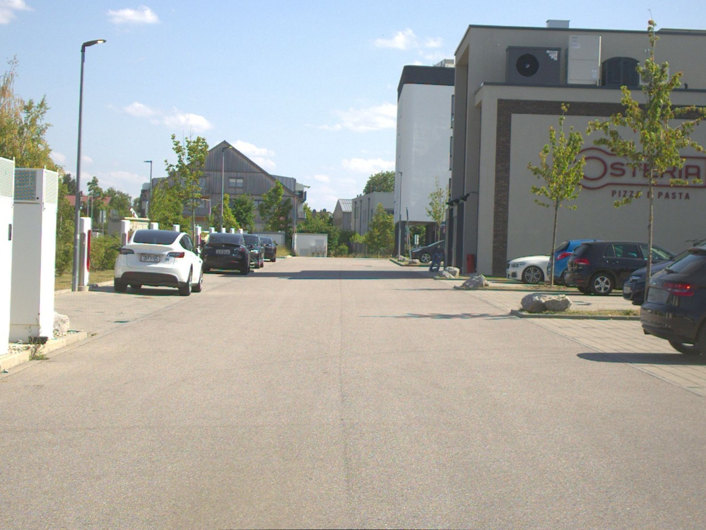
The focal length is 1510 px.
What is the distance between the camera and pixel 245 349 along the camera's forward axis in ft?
65.1

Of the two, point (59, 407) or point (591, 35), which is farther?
point (591, 35)

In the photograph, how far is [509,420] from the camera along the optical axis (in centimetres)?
1229

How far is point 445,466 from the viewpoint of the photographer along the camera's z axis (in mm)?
10076

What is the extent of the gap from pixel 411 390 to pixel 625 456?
4.21 metres

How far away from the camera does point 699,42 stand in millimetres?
57720

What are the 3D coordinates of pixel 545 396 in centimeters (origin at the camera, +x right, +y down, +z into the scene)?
(177, 121, 1400)

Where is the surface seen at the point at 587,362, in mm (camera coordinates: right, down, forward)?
(2728, 1131, 17667)

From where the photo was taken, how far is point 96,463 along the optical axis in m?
10.1

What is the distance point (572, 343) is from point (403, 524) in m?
13.0

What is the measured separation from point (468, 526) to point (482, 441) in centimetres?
309

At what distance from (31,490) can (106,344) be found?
1176 centimetres

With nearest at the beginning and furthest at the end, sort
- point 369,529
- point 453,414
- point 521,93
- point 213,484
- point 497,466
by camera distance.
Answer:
point 369,529 → point 213,484 → point 497,466 → point 453,414 → point 521,93

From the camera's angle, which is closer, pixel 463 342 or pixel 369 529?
pixel 369 529

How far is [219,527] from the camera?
793 centimetres

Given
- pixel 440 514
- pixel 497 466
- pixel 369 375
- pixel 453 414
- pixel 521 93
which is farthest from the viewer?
pixel 521 93

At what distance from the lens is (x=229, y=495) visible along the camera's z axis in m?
8.93

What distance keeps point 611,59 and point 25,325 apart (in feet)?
131

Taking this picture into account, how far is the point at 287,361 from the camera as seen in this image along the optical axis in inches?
703

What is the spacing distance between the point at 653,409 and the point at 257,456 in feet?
13.4

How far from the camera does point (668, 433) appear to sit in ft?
38.1

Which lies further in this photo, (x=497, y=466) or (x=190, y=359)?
(x=190, y=359)

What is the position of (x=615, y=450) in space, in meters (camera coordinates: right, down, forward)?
(1.86, 1.31, 10.78)
